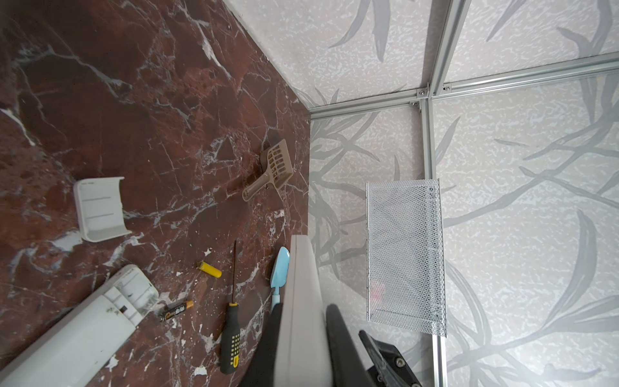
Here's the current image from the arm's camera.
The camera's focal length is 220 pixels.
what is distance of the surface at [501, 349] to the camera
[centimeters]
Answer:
About 54.4 cm.
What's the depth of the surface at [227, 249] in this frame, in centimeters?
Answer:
About 37.0 cm.
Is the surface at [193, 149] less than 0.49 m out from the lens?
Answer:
Yep.
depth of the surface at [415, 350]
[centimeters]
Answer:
About 61.3 cm.
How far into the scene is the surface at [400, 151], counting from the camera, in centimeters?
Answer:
About 68.6 cm.
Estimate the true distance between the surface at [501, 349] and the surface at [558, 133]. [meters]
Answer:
About 0.530 m.
